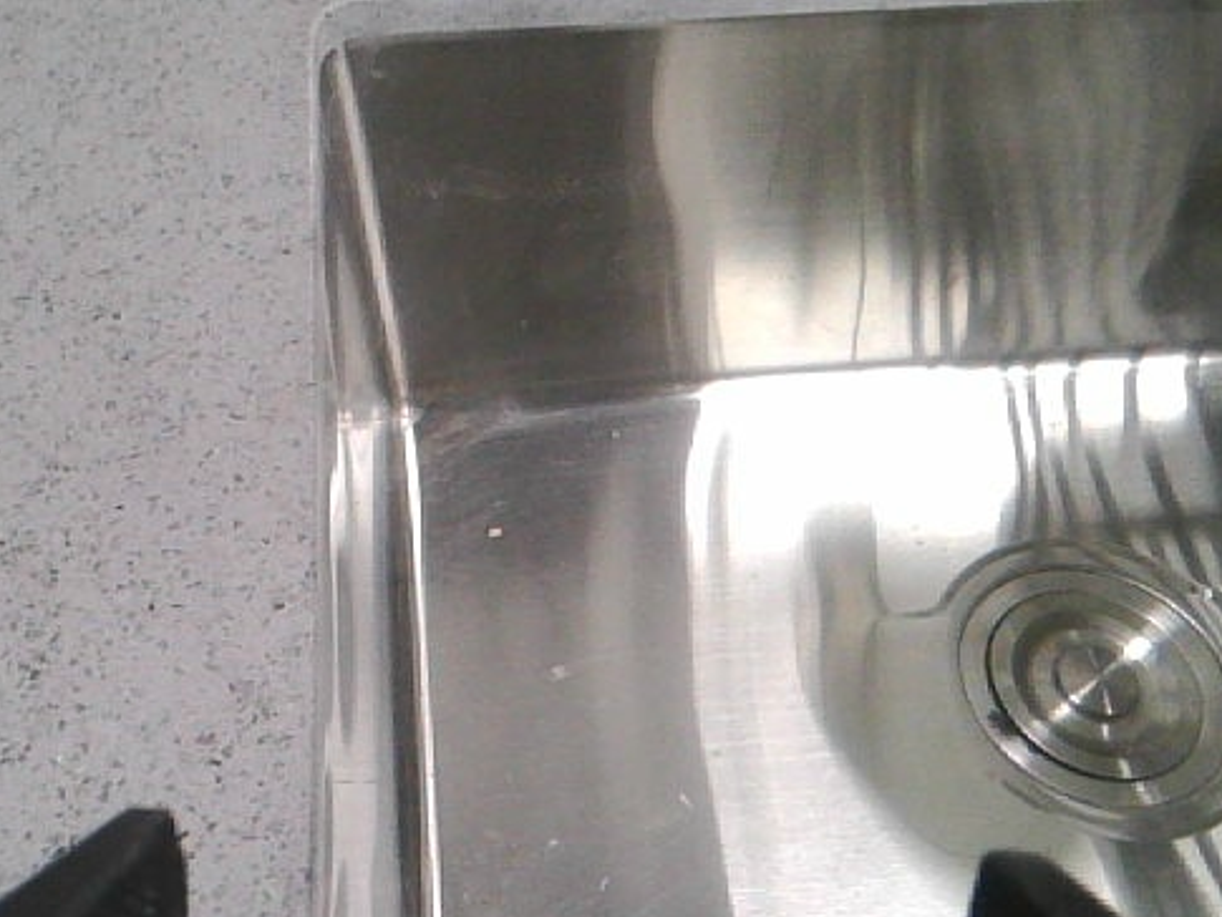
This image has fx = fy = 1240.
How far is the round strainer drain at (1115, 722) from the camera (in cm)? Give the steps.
True size ≈ 12.7 cm
Endpoints: (1048, 550), (1161, 838)
Apparent size = sqrt((1161 - 1048)^2 + (838 - 550)^2) = 309 px
Distance = focal length * true size / apparent size = 1240 * 12.7 / 309 = 51.0 cm
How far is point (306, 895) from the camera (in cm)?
25.7
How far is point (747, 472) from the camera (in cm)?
55.1
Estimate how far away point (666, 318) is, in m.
0.541
